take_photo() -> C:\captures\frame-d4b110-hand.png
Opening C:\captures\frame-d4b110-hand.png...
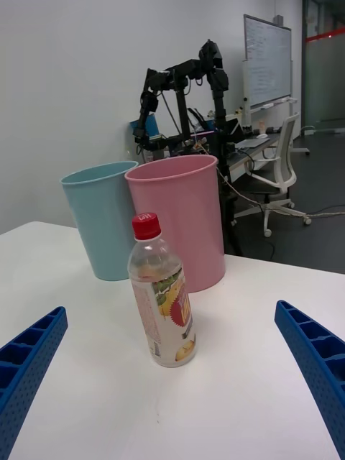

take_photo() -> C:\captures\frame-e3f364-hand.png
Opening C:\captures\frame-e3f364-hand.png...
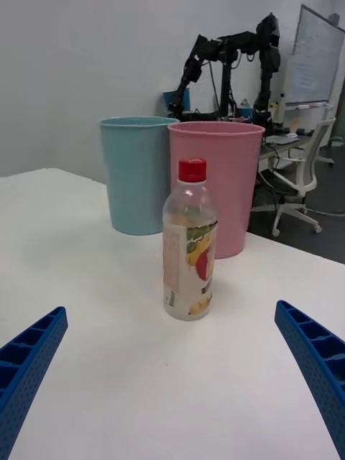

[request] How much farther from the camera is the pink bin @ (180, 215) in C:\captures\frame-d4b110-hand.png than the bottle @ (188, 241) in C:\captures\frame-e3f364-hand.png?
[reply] 125 millimetres
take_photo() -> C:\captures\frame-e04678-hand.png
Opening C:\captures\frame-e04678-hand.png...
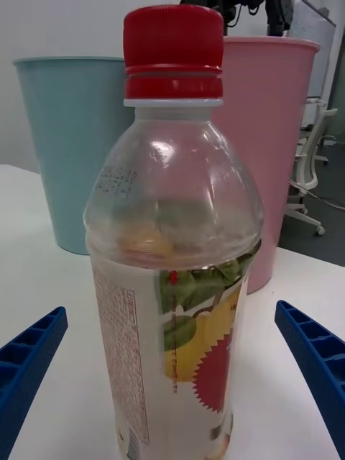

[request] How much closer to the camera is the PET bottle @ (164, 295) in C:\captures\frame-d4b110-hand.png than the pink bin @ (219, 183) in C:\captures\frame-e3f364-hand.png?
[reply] 112 millimetres
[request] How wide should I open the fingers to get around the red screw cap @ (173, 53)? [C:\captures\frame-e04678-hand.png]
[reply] ~29 millimetres
